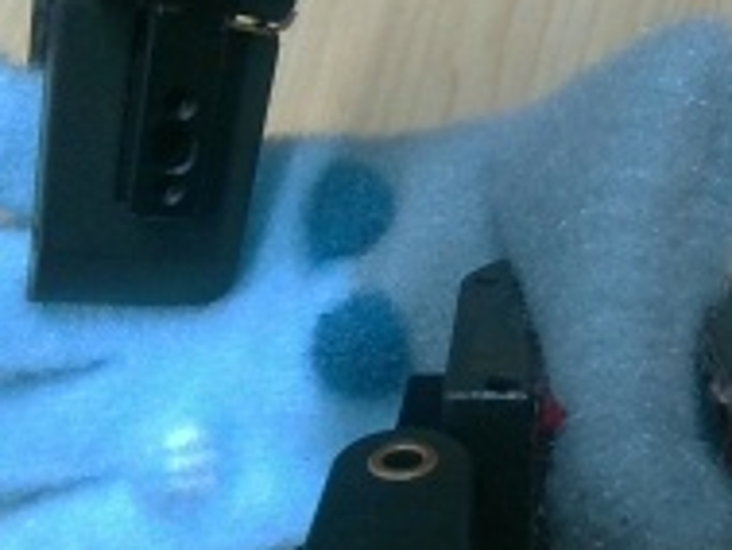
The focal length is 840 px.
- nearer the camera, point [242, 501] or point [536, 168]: point [536, 168]
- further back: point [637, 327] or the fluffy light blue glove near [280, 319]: fluffy light blue glove near [280, 319]
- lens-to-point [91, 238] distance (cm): 10.8
